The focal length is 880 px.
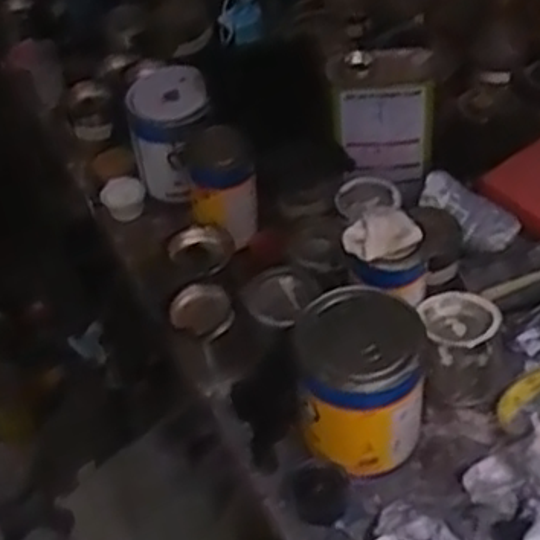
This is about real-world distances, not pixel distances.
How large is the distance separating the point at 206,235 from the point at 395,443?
0.960 feet

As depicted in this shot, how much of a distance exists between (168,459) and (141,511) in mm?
87

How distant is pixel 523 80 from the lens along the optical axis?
1007 mm

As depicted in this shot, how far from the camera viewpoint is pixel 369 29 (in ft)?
3.307

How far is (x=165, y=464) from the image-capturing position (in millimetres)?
1407

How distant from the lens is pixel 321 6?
104.3 cm

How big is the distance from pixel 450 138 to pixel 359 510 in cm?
42.9

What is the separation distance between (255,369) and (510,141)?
0.400 metres

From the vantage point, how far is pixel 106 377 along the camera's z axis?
5.227 feet

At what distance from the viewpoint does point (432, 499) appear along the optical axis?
0.750 metres

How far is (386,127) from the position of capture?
2.924ft

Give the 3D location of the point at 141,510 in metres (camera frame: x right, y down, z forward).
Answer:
(-0.196, 0.362, 1.370)

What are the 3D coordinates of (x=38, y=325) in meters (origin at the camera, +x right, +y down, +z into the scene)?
(-0.433, 0.104, 1.653)

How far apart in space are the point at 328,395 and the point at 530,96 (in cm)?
48.9

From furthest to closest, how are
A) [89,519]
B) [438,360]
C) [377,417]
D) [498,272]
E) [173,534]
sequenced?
[89,519] > [173,534] > [498,272] > [438,360] > [377,417]

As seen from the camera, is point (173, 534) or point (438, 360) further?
point (173, 534)

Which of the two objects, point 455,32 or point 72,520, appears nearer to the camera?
point 455,32

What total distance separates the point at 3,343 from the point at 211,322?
97.3 centimetres

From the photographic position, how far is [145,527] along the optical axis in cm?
134.6

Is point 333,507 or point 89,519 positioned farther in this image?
point 89,519

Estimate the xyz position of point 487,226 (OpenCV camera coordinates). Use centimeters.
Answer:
(21.4, -4.4, 88.3)

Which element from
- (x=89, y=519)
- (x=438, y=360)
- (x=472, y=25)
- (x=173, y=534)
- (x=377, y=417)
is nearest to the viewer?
(x=377, y=417)

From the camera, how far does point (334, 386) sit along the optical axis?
0.684 meters
